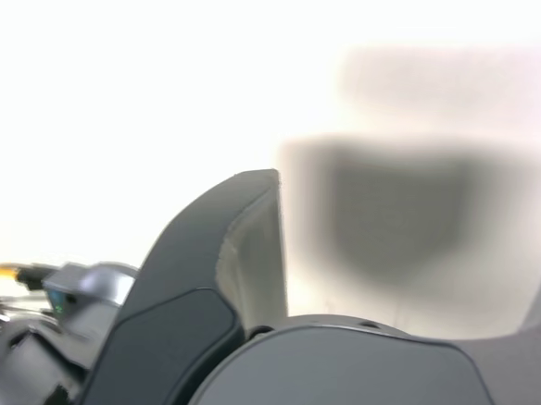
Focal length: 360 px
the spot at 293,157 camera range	8.8 inches
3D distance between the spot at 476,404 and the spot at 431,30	7.0 inches
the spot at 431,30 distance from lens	6.9 inches
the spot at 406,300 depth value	9.8 inches
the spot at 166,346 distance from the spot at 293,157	6.7 inches
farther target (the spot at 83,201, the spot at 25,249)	The spot at 25,249
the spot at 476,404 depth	1.9 inches
